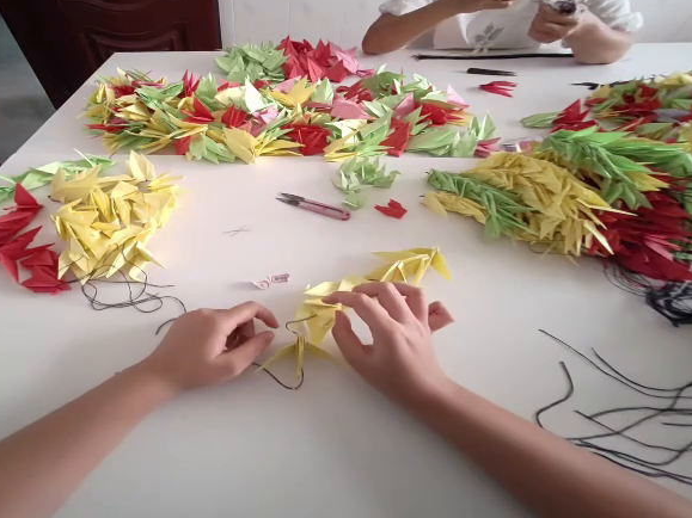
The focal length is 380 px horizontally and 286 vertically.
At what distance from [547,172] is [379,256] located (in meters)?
0.22

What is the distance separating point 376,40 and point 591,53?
0.45m

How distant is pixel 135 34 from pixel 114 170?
1.54 m

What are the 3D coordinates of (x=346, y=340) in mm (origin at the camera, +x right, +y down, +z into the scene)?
(-4, 91, 368)

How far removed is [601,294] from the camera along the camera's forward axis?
50.5cm

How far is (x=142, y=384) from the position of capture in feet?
1.02

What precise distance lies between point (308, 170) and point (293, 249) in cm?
18.7

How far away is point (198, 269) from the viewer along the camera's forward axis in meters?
0.43

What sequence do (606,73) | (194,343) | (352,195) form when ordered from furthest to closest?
(606,73) → (352,195) → (194,343)

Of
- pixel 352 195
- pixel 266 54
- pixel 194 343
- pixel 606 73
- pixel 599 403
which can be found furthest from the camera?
pixel 606 73

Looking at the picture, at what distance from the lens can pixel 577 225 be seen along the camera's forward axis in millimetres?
477

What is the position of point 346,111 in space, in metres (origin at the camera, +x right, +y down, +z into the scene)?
(0.006, -0.331, 0.615)

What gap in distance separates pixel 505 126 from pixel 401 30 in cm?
42.0

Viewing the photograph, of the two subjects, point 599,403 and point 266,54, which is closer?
point 599,403

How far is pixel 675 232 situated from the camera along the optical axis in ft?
1.66

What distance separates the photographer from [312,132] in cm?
58.2

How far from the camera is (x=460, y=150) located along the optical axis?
24.81 inches

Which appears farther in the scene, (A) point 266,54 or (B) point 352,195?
(A) point 266,54

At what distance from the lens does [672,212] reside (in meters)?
0.49

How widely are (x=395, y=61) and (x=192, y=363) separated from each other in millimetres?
1011

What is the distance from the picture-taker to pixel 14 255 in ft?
1.21

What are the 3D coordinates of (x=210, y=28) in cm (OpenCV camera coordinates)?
(-57.8, -138.0, 139.3)
